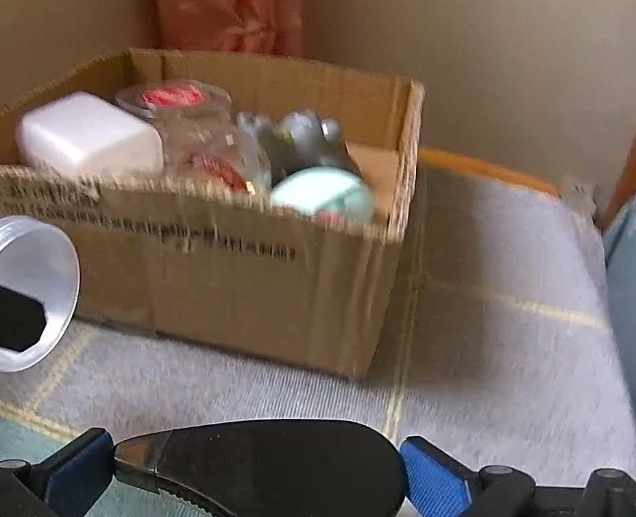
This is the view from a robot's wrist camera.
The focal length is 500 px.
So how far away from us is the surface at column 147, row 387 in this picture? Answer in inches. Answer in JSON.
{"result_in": 8.0}
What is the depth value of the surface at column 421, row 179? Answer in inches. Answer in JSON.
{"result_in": 15.4}
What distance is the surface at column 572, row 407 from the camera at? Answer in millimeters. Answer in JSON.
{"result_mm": 222}
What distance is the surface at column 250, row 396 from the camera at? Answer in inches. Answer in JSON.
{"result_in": 8.1}
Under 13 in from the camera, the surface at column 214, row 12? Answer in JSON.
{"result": false}
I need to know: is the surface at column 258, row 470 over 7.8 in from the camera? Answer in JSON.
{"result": false}
